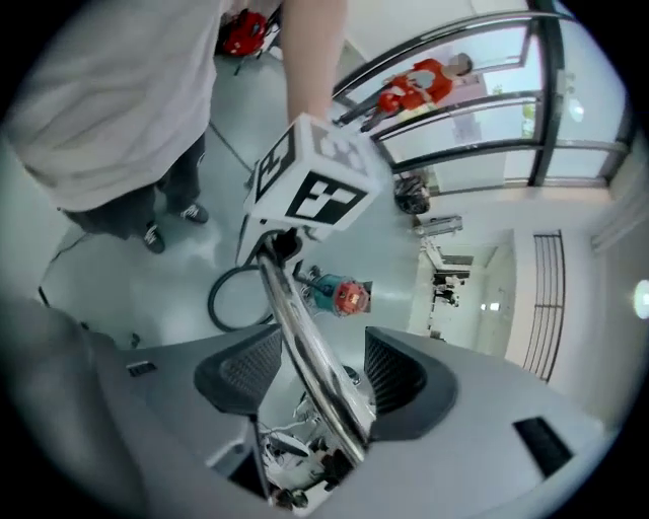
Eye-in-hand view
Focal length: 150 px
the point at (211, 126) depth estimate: 2.5 ft
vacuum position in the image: (340, 295)
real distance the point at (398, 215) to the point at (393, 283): 4.2 ft
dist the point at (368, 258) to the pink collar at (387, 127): Not in this picture
